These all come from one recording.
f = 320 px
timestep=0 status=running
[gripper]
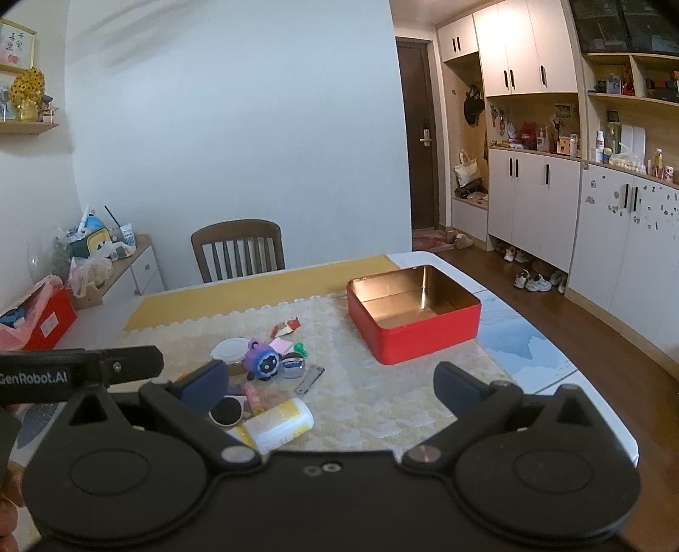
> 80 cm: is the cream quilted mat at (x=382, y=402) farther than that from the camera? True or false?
False
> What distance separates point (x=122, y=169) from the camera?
Roughly 112.7 cm
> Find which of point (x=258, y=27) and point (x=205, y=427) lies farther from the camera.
Point (x=258, y=27)
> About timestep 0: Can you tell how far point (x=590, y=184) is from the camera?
Roughly 138.9 cm
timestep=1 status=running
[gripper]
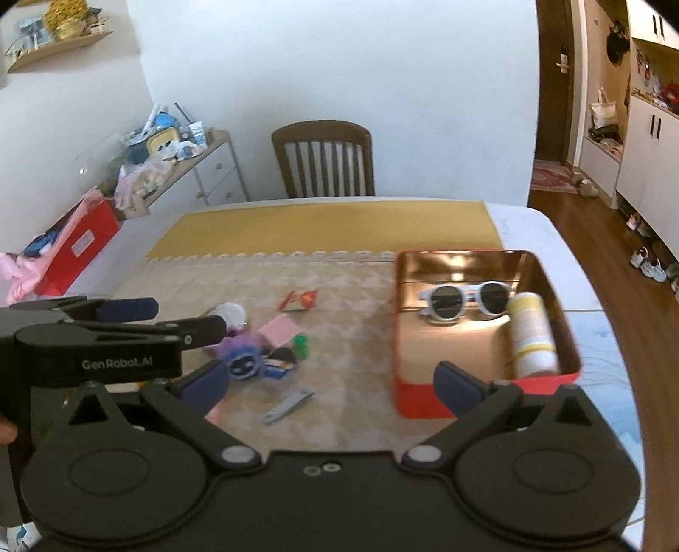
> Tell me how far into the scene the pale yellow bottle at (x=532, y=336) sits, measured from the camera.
Roughly 26.1 cm
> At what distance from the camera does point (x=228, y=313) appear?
Roughly 39.1 cm
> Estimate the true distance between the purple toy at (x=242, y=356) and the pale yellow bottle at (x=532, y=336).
Roughly 29.7 cm
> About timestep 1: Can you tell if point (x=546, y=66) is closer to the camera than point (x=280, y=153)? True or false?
False
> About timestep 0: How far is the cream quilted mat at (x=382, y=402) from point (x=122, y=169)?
Roughly 144.3 cm
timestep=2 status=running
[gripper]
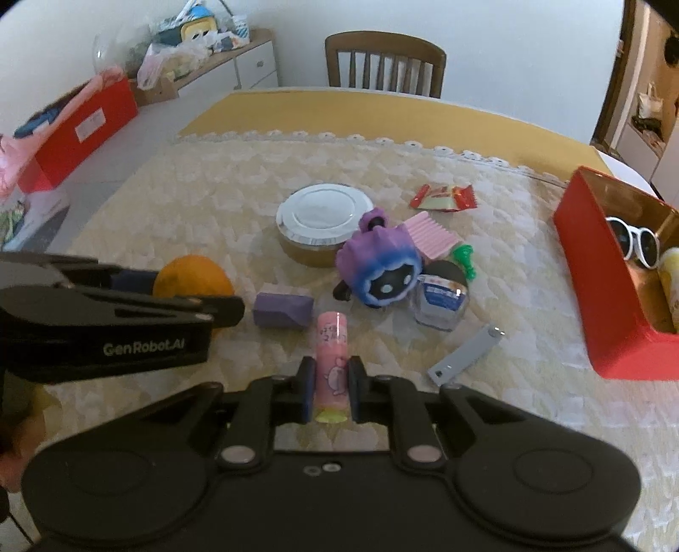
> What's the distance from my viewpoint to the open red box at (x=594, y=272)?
Roughly 17.9 cm
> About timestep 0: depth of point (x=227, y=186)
Roughly 129.7 cm
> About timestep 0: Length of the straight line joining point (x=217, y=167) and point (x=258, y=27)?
Roughly 69.4 cm
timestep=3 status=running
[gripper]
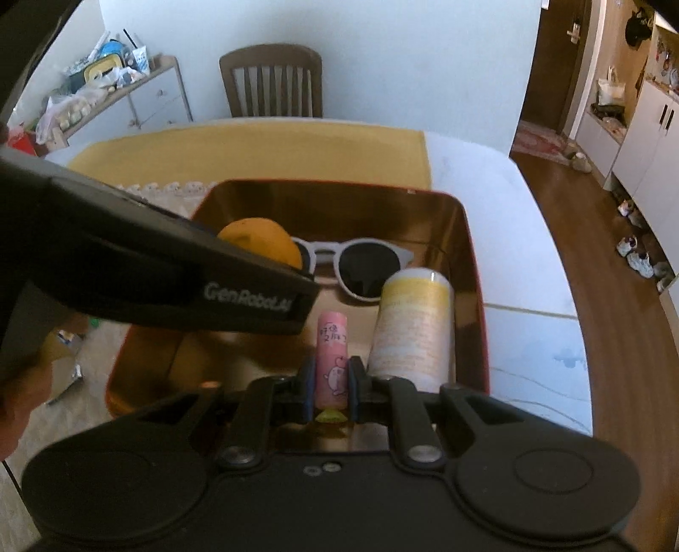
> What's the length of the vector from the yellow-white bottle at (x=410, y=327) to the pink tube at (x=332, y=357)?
Roughly 4.3 cm
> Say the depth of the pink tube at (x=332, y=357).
Roughly 13.7 cm
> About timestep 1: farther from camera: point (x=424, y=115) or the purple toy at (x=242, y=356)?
Point (x=424, y=115)
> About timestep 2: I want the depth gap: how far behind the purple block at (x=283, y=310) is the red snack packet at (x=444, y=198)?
Roughly 5.3 cm
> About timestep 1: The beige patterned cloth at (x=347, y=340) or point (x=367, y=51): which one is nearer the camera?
The beige patterned cloth at (x=347, y=340)
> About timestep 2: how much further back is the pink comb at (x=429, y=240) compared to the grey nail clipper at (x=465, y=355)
Roughly 5.3 cm
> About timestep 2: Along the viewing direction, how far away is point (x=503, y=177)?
Roughly 29.4 cm
